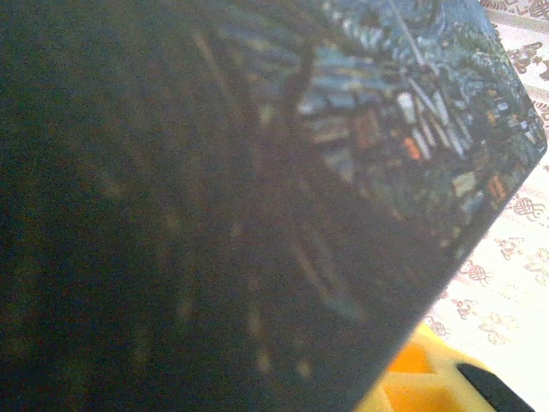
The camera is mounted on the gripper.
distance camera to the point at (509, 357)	59.3 cm.
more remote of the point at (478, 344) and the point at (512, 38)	The point at (478, 344).
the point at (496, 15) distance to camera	54.3 cm.
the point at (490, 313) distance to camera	60.4 cm.
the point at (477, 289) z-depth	61.0 cm.
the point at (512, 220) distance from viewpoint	56.3 cm.
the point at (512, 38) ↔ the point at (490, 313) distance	47.3 cm.
